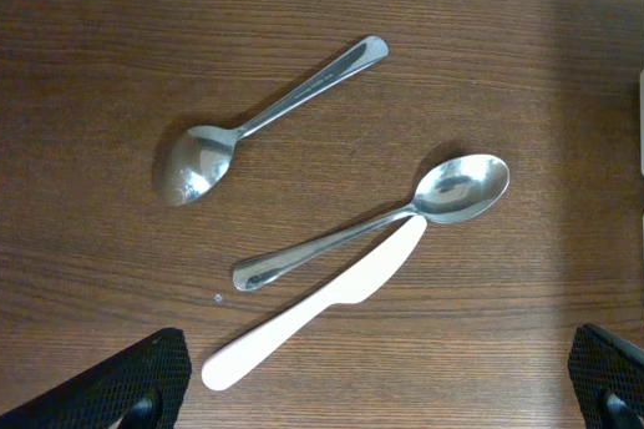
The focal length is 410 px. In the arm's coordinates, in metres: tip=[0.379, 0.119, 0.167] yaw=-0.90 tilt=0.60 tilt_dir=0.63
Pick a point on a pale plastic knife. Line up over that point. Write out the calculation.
Pale plastic knife: pixel (349, 289)
Spot straight below the gripper: (373, 293)
Error right in the image ≈ -0.015 m
Error up in the image ≈ 0.002 m
Image right, in the arm's axes = (cos(yaw), sin(yaw)) = (cos(-0.90), sin(-0.90)) = (0.622, -0.783)
Image up, in the arm's axes = (-sin(yaw), cos(yaw)) = (0.783, 0.622)
Move = error right × image right + error up × image up = -0.015 × (0.622, -0.783) + 0.002 × (0.783, 0.622) = (-0.008, 0.013) m
Goal = tip + move = (0.379, 0.119) + (-0.008, 0.013) = (0.371, 0.132) m
Distance to move = √((-0.008)² + 0.013²) = 0.015 m
Lined up to begin with (within 0.02 m)? 0.015 < 0.02, so yes
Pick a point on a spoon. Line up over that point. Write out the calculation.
Spoon: pixel (465, 183)
Spot straight below the gripper: (373, 293)
Error right in the image ≈ 0.063 m
Error up in the image ≈ 0.074 m
Image right, in the arm's axes = (cos(yaw), sin(yaw)) = (cos(-0.90), sin(-0.90)) = (0.622, -0.783)
Image up, in the arm's axes = (-sin(yaw), cos(yaw)) = (0.783, 0.622)
Move = error right × image right + error up × image up = 0.063 × (0.622, -0.783) + 0.074 × (0.783, 0.622) = (0.097, -0.003) m
Goal = tip + move = (0.379, 0.119) + (0.097, -0.003) = (0.476, 0.116) m
Distance to move = √(0.097² + (-0.003)²) = 0.097 m
Lined up to begin with (within 0.02 m)? 0.097 ≥ 0.02, so no
